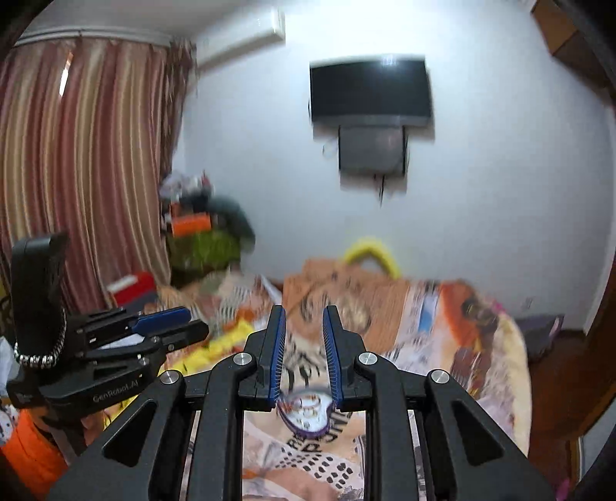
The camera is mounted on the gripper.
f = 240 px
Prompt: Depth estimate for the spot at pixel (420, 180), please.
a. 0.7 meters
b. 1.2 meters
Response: b. 1.2 meters

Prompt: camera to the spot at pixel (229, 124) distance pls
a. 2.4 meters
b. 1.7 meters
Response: b. 1.7 meters

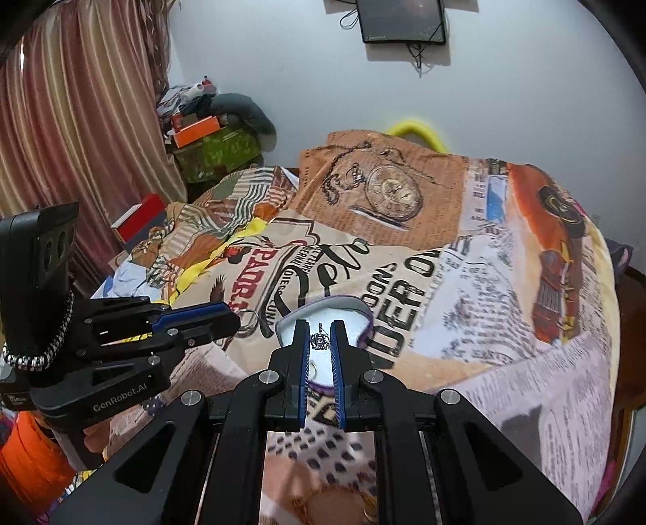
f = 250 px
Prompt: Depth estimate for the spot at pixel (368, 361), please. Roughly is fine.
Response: 0.1 meters

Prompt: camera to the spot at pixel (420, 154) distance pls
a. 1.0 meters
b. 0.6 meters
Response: b. 0.6 meters

